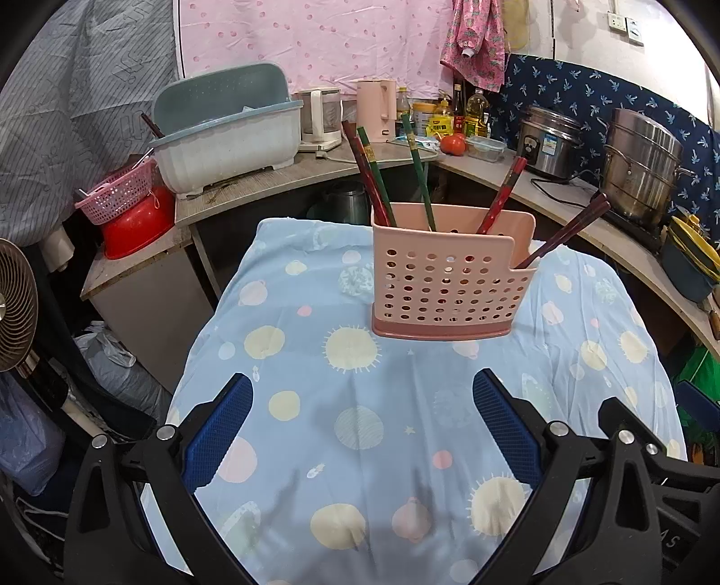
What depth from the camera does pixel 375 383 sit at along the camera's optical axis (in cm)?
28.7

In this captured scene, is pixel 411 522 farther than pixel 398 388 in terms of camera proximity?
No

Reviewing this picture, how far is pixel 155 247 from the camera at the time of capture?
1.833 ft

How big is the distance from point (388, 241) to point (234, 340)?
228mm

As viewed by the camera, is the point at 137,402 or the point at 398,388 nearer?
the point at 398,388

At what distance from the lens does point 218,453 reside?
0.248 ft

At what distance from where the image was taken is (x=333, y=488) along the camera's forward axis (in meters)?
0.20

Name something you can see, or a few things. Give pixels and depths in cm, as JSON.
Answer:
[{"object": "pale blue planet-print cloth", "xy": [360, 405], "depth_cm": 26.7}, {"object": "pink perforated plastic utensil caddy", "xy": [450, 284], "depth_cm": 27.3}]

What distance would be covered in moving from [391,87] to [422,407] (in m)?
0.94

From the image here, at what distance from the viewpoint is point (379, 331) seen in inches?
13.28

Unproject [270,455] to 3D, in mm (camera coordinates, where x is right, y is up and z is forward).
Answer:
(-86, -156, 222)

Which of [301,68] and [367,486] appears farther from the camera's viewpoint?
[301,68]

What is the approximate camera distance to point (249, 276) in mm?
417

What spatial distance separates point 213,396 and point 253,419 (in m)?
0.06

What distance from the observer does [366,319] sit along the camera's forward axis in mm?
355

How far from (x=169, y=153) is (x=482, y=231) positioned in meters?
0.66

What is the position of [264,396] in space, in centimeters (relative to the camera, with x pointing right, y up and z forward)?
(-10.3, -11.2, 27.1)

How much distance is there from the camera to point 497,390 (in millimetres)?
92
